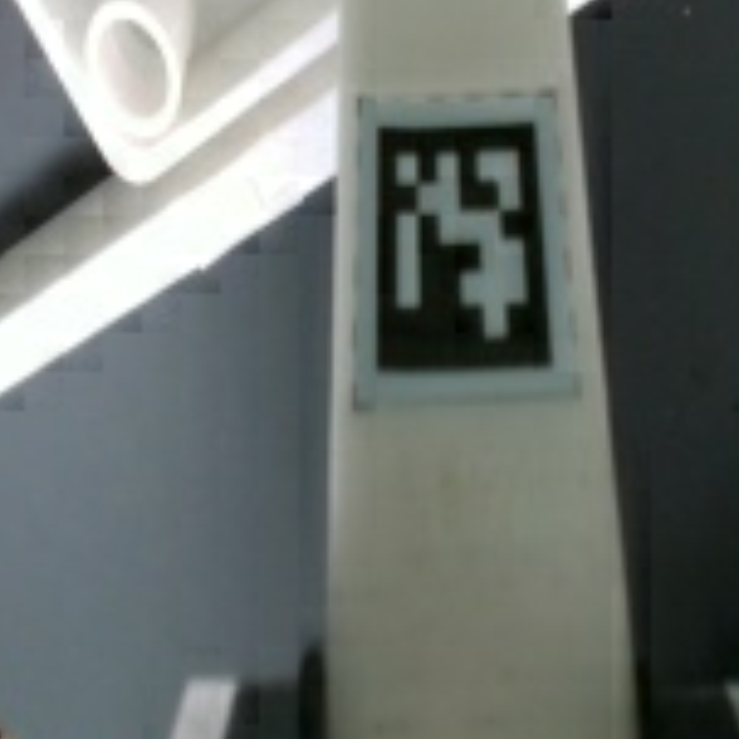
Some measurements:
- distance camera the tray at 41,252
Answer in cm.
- I'd say 35.6 cm.
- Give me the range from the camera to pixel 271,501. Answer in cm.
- About 44.1 cm from the camera.
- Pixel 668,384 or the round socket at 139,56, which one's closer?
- The round socket at 139,56, I think.
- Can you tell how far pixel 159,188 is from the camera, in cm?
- Depth: 32.3 cm.
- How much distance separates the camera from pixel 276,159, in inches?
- The depth is 11.8 in.
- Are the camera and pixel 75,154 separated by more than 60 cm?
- No
